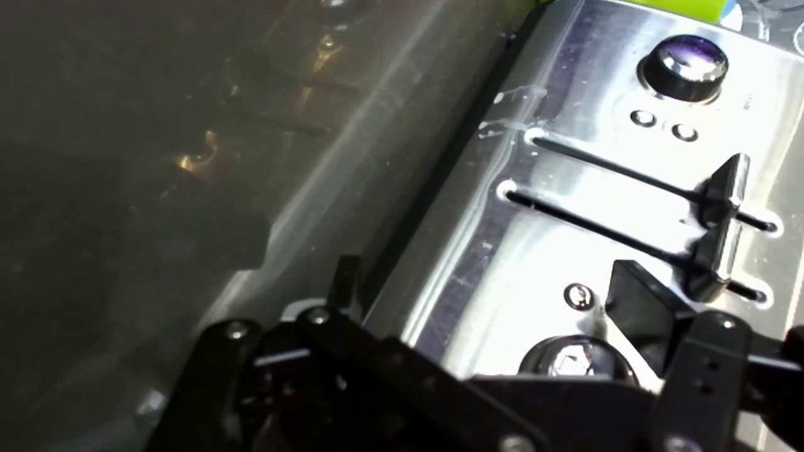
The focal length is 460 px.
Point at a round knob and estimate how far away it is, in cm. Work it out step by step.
Position in the image: (685, 66)
Endpoints: (674, 98), (695, 35)
Size in pixels = √((695 − 674)² + (98 − 35)²) = 66 px
True size ≈ 3.5 cm
Depth = focal length × true size ÷ size in pixels = 460 × 3.5 ÷ 66 = 24.4 cm
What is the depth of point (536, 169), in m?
0.214
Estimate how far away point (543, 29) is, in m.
0.266
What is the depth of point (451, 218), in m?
0.206
